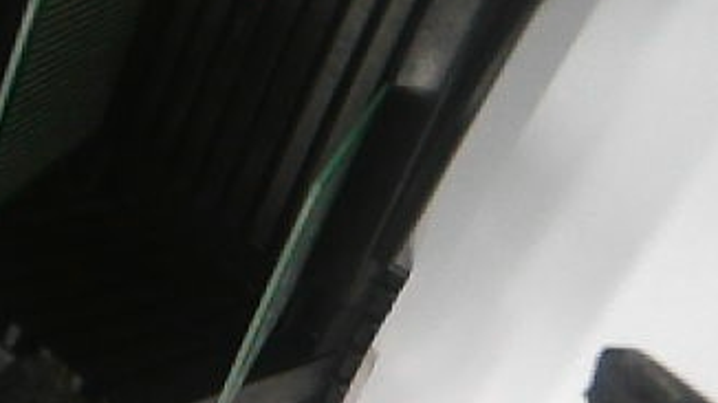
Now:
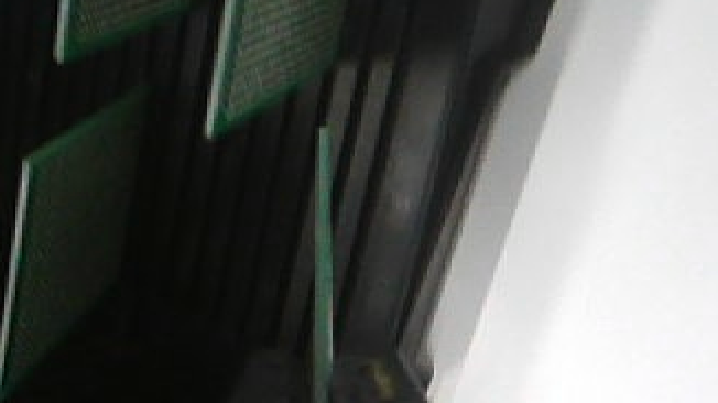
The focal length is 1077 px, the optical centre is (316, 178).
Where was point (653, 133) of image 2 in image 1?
[681, 80]
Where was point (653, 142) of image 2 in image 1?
[679, 89]
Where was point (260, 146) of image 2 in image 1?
[275, 22]
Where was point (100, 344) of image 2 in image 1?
[71, 197]
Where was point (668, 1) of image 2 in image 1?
out of view
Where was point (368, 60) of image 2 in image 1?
out of view
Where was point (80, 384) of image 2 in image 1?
[47, 231]
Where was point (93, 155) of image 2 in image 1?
out of view
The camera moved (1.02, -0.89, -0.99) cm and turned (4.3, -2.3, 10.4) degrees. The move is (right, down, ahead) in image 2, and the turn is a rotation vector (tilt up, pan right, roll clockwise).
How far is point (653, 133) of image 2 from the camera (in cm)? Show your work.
Match in image 1: (681, 80)
Lens distortion: small
Without the rotation = (681, 80) rotated by (-4.3, 2.3, -10.4) degrees = (710, 91)
Disparity in x = 710 - 653 = 57 px
Pixels from centre = 710 - 316 = 394 px
Depth = (focal length * move right - pixels from centre * move ahead) / disparity = (1077 * 1.02 - 394 * (-0.99)) / 57 = (1098.54 - (-390.06)) / 57 = 1488.6 / 57 = 26.1 cm
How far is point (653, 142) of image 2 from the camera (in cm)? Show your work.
Match in image 1: (679, 89)
Lens distortion: small
Without the rotation = (679, 89) rotated by (-4.3, 2.3, -10.4) degrees = (710, 100)
Disparity in x = 710 - 653 = 57 px
Pixels from centre = 710 - 316 = 394 px
Depth = (focal length * move right - pixels from centre * move ahead) / disparity = (1077 * 1.02 - 394 * (-0.99)) / 57 = (1098.54 - (-390.06)) / 57 = 1488.6 / 57 = 26.1 cm
